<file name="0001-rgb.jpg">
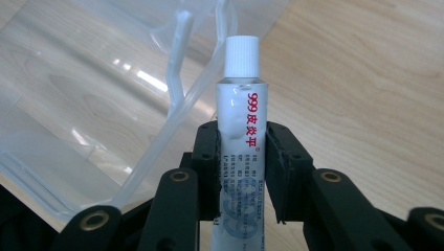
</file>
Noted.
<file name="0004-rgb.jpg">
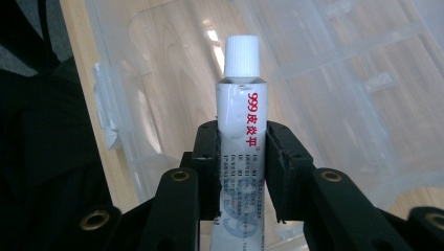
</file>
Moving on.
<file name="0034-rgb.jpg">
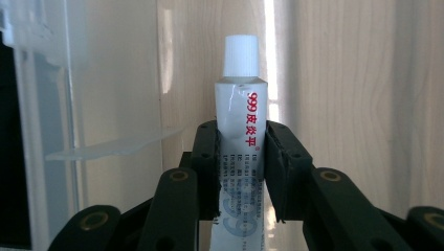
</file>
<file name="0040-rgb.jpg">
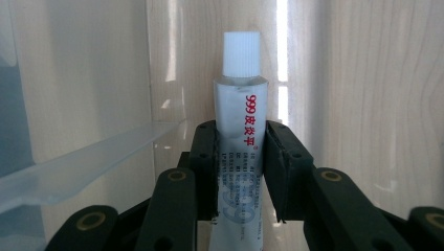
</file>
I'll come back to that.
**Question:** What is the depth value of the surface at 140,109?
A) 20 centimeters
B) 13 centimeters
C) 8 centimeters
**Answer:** B)

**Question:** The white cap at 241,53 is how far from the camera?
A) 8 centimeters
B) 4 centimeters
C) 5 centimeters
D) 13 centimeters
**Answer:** A)

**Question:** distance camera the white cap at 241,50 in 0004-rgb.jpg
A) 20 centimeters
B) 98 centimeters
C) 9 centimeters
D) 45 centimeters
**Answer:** C)

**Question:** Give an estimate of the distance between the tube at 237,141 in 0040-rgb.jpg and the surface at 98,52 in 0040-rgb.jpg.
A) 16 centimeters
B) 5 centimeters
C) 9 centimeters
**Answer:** C)

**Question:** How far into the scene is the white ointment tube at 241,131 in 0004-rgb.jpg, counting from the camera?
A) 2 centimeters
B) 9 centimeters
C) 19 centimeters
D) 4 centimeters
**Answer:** B)

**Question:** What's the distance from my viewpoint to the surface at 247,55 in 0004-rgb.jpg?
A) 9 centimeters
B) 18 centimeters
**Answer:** A)

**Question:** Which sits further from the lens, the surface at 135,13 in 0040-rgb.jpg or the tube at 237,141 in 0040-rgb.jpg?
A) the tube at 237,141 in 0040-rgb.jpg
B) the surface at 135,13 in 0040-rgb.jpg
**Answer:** B)

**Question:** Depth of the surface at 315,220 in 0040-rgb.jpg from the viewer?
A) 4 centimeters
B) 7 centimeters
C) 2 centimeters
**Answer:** B)

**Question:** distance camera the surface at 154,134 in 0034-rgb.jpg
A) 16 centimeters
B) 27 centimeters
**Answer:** A)

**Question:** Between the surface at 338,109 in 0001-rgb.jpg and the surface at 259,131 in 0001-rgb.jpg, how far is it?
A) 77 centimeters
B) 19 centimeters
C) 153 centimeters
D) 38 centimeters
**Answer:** B)

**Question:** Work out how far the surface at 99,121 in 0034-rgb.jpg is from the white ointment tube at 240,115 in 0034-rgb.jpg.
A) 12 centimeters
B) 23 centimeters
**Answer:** A)

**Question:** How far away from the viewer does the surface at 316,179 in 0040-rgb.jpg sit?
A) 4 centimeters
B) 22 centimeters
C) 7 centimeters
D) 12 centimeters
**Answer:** C)

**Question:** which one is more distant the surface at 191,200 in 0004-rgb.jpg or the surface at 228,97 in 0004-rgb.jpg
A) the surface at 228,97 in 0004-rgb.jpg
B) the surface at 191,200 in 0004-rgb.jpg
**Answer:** A)

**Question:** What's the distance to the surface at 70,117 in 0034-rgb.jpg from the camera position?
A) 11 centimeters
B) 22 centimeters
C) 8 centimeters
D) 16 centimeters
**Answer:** D)

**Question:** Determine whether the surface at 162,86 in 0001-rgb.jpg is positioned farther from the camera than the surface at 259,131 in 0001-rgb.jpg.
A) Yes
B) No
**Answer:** A)

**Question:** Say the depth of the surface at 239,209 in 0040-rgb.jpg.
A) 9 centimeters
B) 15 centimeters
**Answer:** A)

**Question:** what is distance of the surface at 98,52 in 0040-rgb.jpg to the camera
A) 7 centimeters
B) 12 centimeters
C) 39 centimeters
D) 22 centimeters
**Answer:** B)

